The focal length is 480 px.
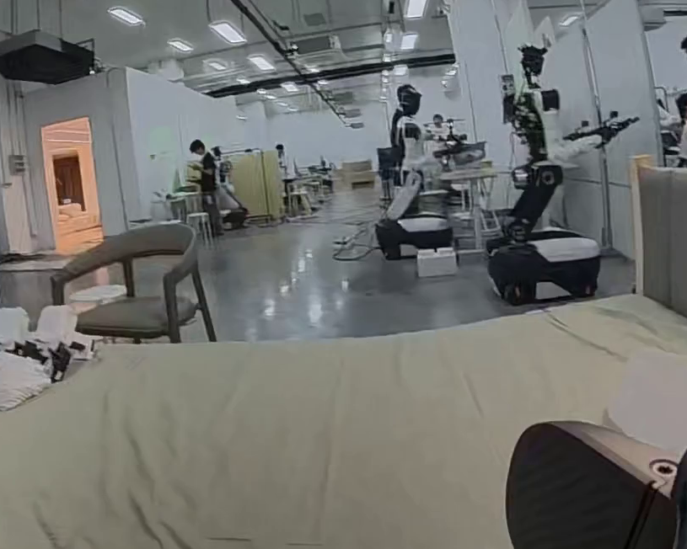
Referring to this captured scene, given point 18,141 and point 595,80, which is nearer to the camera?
point 595,80

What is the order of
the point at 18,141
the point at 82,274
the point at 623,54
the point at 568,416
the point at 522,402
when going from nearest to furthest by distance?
the point at 568,416
the point at 522,402
the point at 82,274
the point at 623,54
the point at 18,141

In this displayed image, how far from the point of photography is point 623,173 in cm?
305.3

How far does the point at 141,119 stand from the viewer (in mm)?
6827

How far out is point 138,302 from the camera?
1985 mm

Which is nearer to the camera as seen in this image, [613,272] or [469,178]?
[613,272]

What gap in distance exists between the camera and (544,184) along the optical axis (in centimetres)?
278.3

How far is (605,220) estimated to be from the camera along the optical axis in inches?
137.41

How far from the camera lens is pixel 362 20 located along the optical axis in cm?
797.2

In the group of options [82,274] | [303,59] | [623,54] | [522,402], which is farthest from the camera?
[303,59]

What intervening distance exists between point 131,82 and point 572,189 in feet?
21.313

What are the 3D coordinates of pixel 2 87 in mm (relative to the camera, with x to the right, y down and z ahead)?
(-5657, -3018, 6143)

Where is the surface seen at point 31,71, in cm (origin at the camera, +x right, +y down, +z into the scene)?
(-492.1, -316.1, 600.7)

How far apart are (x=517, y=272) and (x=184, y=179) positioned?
21.027 feet

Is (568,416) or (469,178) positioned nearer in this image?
(568,416)

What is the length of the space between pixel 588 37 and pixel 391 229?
238.1 centimetres

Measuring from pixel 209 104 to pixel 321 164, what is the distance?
7.400ft

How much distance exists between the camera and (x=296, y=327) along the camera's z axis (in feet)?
10.139

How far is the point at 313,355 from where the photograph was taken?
3.975ft

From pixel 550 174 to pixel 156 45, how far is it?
7380 mm

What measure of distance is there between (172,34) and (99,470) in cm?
855.0

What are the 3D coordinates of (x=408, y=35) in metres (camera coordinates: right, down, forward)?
(1.256, -4.029, 7.558)

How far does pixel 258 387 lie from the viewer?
104.8cm
